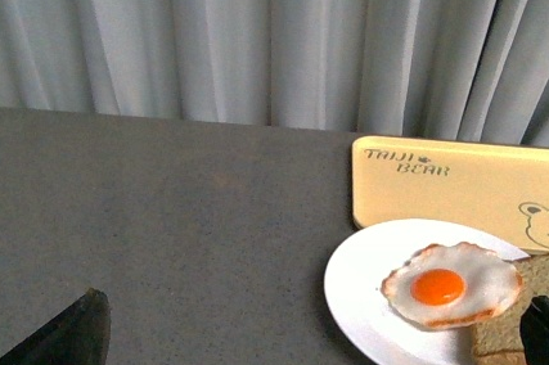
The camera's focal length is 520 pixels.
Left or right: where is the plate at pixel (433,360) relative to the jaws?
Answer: right
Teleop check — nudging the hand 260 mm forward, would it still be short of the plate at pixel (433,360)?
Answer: Nope
